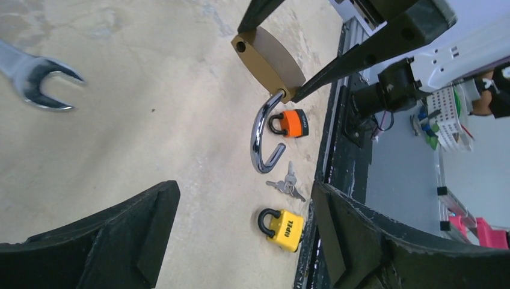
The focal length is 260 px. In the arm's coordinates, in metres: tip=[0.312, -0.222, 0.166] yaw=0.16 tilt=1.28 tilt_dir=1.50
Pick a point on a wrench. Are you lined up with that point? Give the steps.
Wrench: pixel (25, 68)
Where the gripper would land if lowered straight down: (158, 212)
Offset right in the picture ≈ -0.131 m
Offset up in the picture ≈ 0.106 m
Picture right, in the arm's axes = (cos(yaw), sin(yaw)) = (cos(0.16), sin(0.16)) = (0.987, 0.159)
Picture up, in the arm's axes = (-sin(yaw), cos(yaw)) = (-0.159, 0.987)
Move = offset right · picture right + offset up · picture up = -0.131 · (0.987, 0.159) + 0.106 · (-0.159, 0.987) = (-0.146, 0.084) m
Target = tip + move = (0.312, -0.222) + (-0.146, 0.084) = (0.166, -0.138) m
Distance to move = √((-0.146)² + 0.084²) = 0.168 m
Lined up (within 0.02 m)? 0.168 ≥ 0.02, so no
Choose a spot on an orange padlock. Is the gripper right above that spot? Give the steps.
Orange padlock: pixel (293, 120)
Where the gripper would land if lowered straight down: (158, 212)
Offset right in the picture ≈ 0.184 m
Offset up in the picture ≈ 0.153 m
Picture right, in the arm's axes = (cos(yaw), sin(yaw)) = (cos(0.16), sin(0.16)) = (0.987, 0.159)
Picture up, in the arm's axes = (-sin(yaw), cos(yaw)) = (-0.159, 0.987)
Move = offset right · picture right + offset up · picture up = 0.184 · (0.987, 0.159) + 0.153 · (-0.159, 0.987) = (0.157, 0.180) m
Target = tip + move = (0.312, -0.222) + (0.157, 0.180) = (0.469, -0.042) m
Distance to move = √(0.157² + 0.180²) = 0.239 m
Lined up (within 0.02 m)? 0.239 ≥ 0.02, so no
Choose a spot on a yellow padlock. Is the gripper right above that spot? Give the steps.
Yellow padlock: pixel (284, 232)
Where the gripper would land if lowered straight down: (158, 212)
Offset right in the picture ≈ 0.156 m
Offset up in the picture ≈ -0.016 m
Picture right, in the arm's axes = (cos(yaw), sin(yaw)) = (cos(0.16), sin(0.16)) = (0.987, 0.159)
Picture up, in the arm's axes = (-sin(yaw), cos(yaw)) = (-0.159, 0.987)
Move = offset right · picture right + offset up · picture up = 0.156 · (0.987, 0.159) + (-0.016) · (-0.159, 0.987) = (0.157, 0.009) m
Target = tip + move = (0.312, -0.222) + (0.157, 0.009) = (0.469, -0.213) m
Distance to move = √(0.157² + 0.009²) = 0.157 m
Lined up (within 0.02 m)? 0.157 ≥ 0.02, so no
